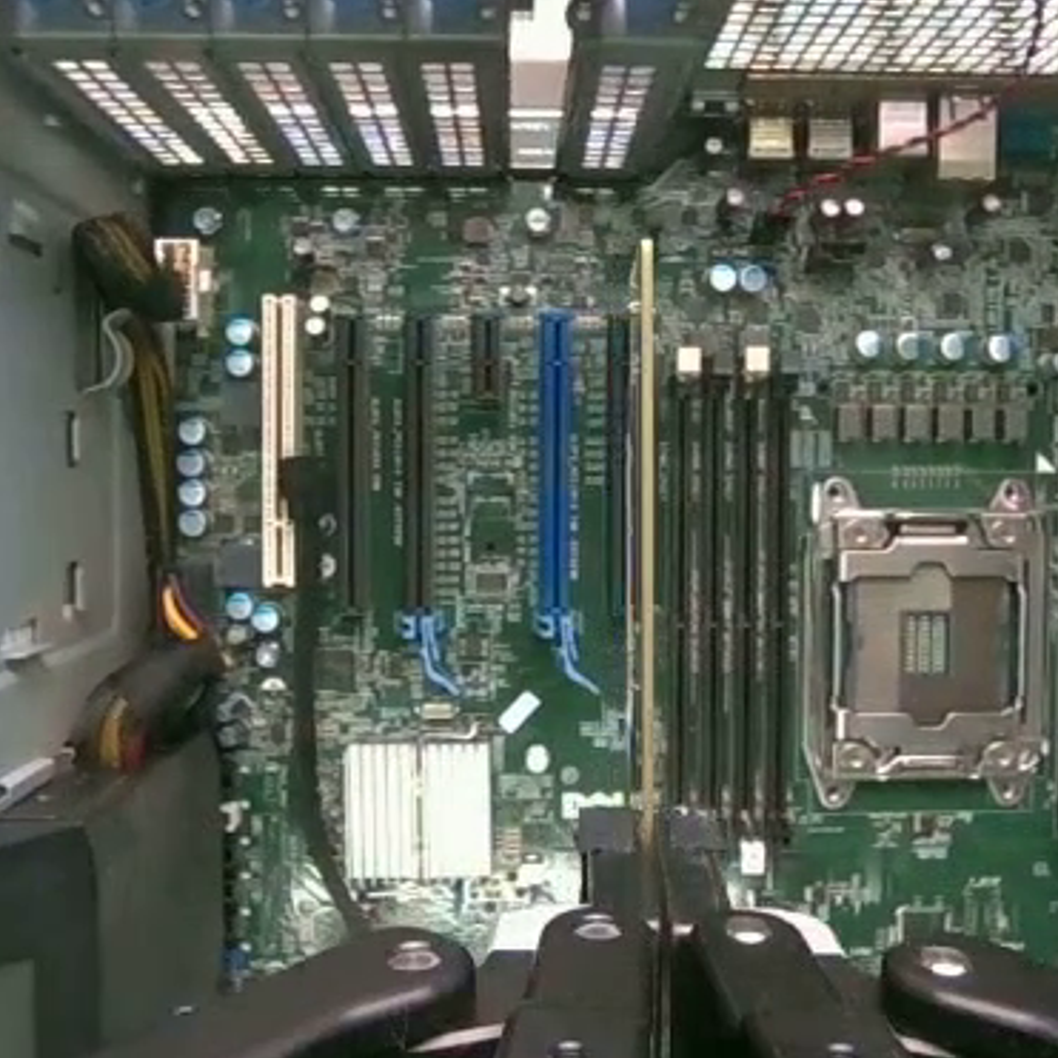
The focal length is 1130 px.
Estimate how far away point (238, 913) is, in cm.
34.5
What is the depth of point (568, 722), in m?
0.347
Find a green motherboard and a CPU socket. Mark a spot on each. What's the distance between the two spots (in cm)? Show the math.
Green motherboard: at (899, 349), depth ≈ 34.1 cm
CPU socket: at (925, 603), depth ≈ 34.8 cm
Difference across the image ≈ 7.8 cm
Depth difference = 34.8 - 34.1 = 0.7 cm
Straight-line distance = √(difference across the image² + depth difference²) = √(7.8² + 0.7²) = 7.8 cm
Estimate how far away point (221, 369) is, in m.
0.338
